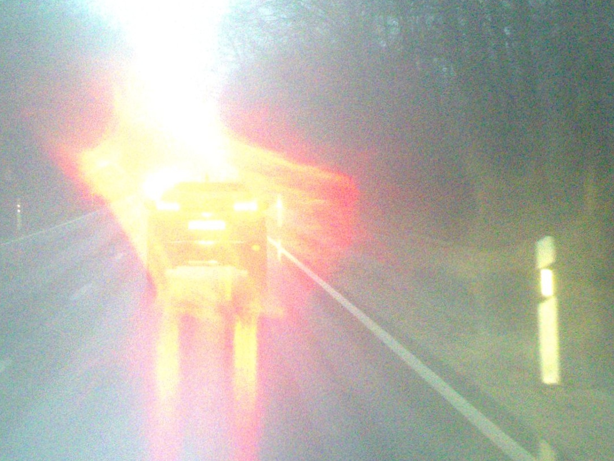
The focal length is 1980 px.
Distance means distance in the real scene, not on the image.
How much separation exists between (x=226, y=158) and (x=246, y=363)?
9.41ft

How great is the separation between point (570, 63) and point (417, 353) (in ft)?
73.7

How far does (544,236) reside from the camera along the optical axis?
14525 millimetres

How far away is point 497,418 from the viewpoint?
42.3 feet

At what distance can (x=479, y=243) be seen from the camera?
14606mm

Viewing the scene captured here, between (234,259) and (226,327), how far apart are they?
0.95 metres

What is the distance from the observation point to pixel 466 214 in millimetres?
14608

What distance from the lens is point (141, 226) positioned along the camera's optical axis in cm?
2772

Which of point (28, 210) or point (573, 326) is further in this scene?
point (28, 210)

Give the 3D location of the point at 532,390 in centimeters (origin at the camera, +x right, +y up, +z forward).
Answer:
(168, -118, 1487)

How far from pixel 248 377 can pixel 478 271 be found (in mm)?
13392

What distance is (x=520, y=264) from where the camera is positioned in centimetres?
1447

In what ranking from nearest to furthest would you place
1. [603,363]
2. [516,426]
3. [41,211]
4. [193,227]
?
[516,426] < [603,363] < [193,227] < [41,211]

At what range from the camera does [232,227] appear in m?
27.7

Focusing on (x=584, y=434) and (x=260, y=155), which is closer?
(x=584, y=434)

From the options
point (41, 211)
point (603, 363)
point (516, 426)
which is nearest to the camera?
point (516, 426)

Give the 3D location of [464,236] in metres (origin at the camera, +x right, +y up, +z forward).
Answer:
(1.16, -0.04, 14.60)

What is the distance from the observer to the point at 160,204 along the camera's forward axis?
27.6 meters

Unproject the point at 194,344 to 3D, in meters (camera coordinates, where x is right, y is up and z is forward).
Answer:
(-1.57, -1.58, 27.70)

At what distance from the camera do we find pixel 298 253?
27.7m

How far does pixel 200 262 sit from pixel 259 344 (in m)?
1.41

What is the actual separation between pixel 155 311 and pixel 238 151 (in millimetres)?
2497

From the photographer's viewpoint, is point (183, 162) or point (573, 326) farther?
point (183, 162)
